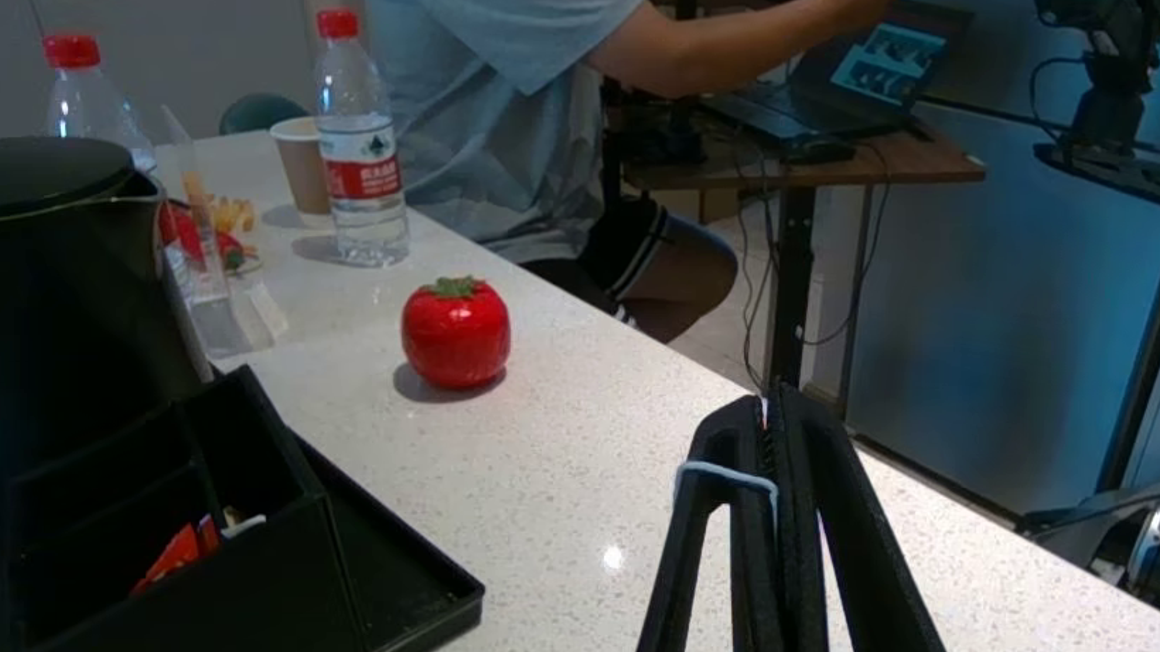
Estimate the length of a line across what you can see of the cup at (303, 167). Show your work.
Physical size ≈ 9.5 cm
Endpoints: (290, 119), (317, 214)
Size in the image = √((317 - 290)² + (214 - 119)²) = 99 px
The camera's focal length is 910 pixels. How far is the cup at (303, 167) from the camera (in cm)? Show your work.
Depth = focal length × physical size / size in the image = 910 × 9.5 / 99 = 87.3 cm
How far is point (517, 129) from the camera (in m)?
1.251
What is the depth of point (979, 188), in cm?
160.8
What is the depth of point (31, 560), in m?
0.387
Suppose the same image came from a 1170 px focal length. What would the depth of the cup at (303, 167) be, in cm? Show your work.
Depth = focal length × physical size / size in the image = 1170 × 9.5 / 99 = 112.3 cm
